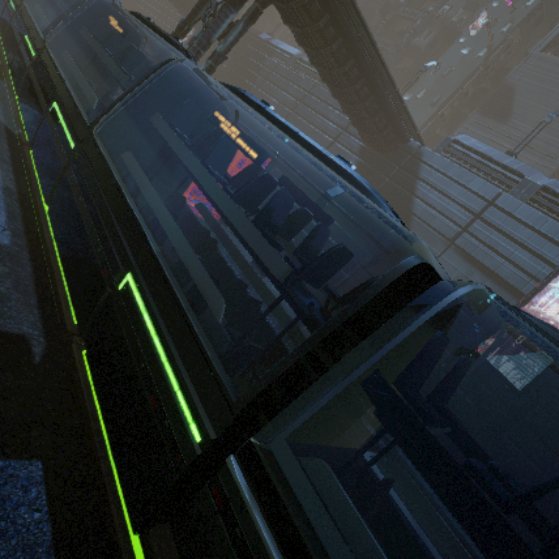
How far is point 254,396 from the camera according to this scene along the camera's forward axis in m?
4.59

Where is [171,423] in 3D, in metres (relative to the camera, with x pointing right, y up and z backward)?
(-1.32, -1.77, -5.16)

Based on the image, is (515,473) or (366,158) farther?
(366,158)

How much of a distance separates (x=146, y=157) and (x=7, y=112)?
34.4 ft

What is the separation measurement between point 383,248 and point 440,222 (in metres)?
3.43

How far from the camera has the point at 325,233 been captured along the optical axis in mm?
7478

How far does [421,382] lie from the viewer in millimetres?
4497

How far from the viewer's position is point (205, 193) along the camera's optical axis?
26.7ft

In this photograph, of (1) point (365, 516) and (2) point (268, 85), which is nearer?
(1) point (365, 516)

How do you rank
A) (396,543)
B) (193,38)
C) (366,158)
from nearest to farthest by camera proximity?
1. (396,543)
2. (193,38)
3. (366,158)

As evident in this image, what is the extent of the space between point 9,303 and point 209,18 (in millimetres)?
16655

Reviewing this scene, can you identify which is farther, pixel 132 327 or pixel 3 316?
pixel 3 316

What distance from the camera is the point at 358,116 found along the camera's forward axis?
24081 millimetres

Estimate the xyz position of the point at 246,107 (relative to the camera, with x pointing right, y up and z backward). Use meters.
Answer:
(-0.69, 3.59, -8.69)

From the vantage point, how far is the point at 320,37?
19.7 m

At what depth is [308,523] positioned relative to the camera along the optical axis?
431 cm

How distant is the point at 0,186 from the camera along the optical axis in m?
11.8

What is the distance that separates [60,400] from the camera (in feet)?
24.5

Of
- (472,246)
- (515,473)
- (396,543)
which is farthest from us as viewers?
(472,246)

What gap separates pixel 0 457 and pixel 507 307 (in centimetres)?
678

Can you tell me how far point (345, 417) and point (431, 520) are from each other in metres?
1.68

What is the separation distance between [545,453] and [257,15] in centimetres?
2164

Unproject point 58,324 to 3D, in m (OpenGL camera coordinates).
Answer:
(-4.75, -0.96, -9.00)
